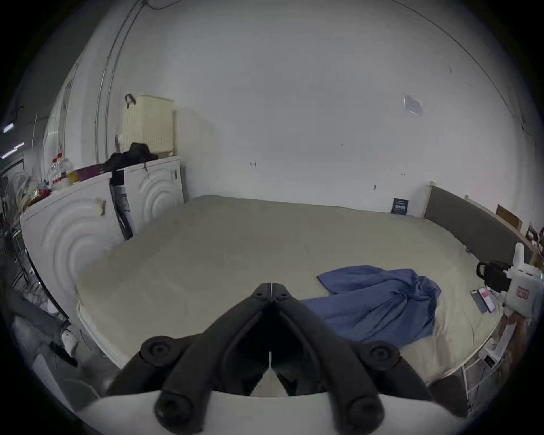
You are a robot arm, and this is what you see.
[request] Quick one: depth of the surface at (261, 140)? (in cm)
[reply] Roughly 109.8 cm.
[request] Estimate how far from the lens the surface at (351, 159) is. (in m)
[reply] Maybe 1.066 m.
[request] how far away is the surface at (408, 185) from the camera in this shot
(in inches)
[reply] 41.6 in from the camera.
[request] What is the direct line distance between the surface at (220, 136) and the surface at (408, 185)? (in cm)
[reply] Roughly 163.2 cm.
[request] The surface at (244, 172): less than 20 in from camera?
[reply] no
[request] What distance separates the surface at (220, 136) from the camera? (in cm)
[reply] 111.6 cm.
